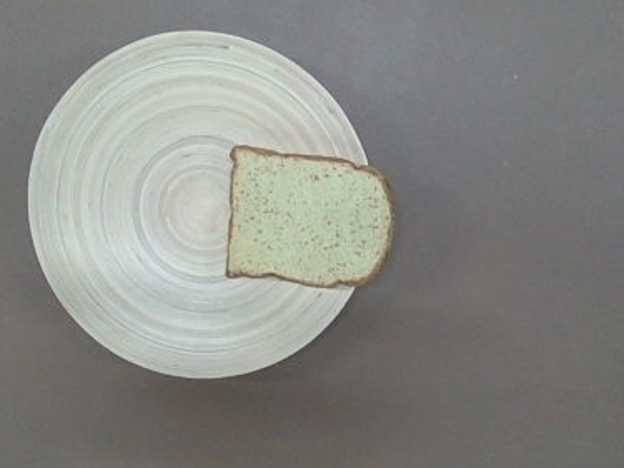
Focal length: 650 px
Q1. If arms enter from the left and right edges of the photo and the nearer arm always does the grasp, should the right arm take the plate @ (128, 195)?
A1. no

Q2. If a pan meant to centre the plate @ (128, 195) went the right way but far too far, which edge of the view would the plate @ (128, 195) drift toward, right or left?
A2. right

